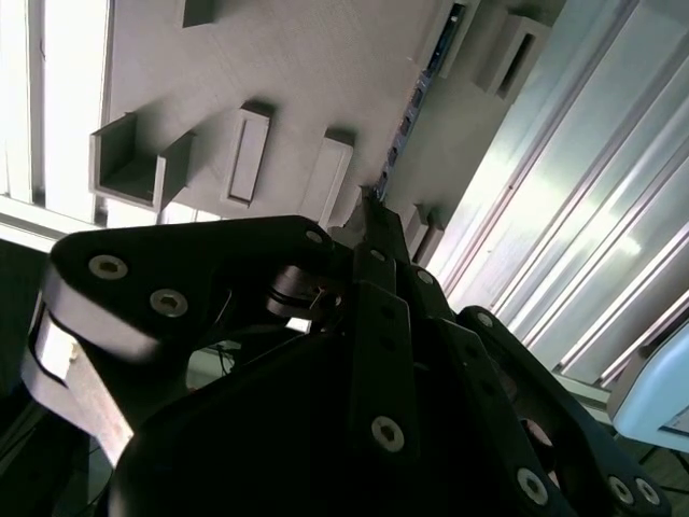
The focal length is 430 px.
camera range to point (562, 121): 23.7cm
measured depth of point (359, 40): 21.3cm
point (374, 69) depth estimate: 21.9cm
